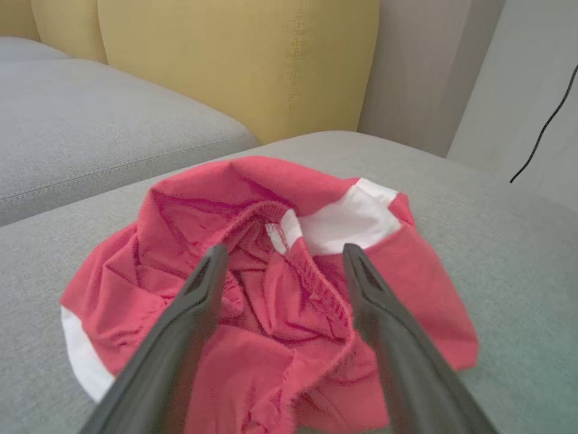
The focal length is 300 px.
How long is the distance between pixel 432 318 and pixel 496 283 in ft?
0.431

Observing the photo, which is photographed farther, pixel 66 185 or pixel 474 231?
pixel 66 185

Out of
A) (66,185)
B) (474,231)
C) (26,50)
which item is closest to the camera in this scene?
(474,231)

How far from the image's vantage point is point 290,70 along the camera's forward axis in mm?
615

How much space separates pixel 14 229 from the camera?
0.838ft

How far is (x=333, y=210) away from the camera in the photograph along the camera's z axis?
0.537 ft

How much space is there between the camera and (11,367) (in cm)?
14.8

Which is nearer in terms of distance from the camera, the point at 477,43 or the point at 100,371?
the point at 100,371

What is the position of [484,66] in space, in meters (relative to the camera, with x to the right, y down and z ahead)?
(0.564, -0.435, 0.855)

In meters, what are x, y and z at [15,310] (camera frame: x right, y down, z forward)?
(-0.178, 0.061, 0.179)

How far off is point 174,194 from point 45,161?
411mm

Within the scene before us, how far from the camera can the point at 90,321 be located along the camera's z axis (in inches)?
5.04

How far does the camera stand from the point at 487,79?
85.7 cm

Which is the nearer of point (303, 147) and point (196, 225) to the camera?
point (196, 225)

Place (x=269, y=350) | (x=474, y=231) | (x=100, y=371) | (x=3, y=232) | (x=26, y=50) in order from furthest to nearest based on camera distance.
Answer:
(x=26, y=50), (x=474, y=231), (x=3, y=232), (x=269, y=350), (x=100, y=371)

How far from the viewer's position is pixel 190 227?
16.7cm

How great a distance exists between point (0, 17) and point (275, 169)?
2.697 meters

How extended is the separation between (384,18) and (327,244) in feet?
2.513

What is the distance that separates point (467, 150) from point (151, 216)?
1049mm

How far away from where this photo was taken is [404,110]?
0.786 metres

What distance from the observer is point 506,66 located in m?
0.816

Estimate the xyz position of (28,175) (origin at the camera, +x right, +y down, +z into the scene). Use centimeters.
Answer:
(-37.0, -5.9, 40.3)

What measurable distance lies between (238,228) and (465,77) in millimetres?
888
